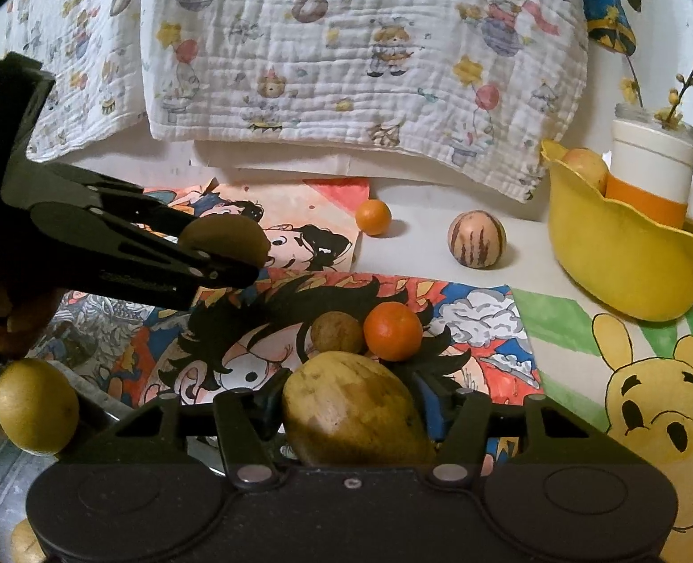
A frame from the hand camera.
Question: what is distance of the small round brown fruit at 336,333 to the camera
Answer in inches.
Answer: From the lens, the small round brown fruit at 336,333 is about 7.1 inches away.

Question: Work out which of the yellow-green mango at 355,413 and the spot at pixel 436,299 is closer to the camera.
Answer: For the yellow-green mango at 355,413 versus the spot at pixel 436,299, closer to the camera is the yellow-green mango at 355,413.

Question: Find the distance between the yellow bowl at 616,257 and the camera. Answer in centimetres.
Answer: The camera is separated from the yellow bowl at 616,257 by 18.1 centimetres.

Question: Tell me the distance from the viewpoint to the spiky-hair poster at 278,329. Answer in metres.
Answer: Measured from the camera, the spiky-hair poster at 278,329 is 0.210 metres away.

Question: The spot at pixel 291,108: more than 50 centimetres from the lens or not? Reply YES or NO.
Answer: NO

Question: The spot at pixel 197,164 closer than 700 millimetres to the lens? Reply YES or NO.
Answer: YES

